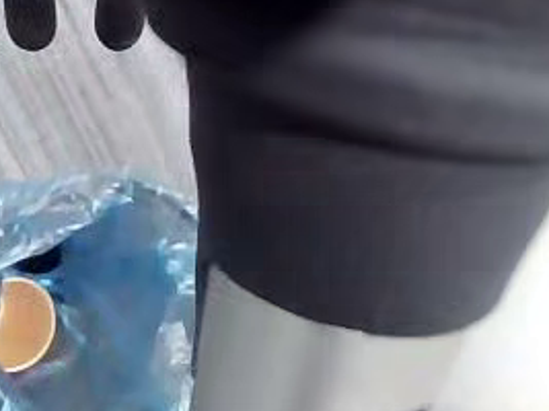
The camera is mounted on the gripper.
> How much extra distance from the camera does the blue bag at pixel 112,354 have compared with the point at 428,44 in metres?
0.471 meters
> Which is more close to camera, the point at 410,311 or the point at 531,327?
the point at 410,311
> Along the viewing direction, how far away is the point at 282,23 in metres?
0.052 meters
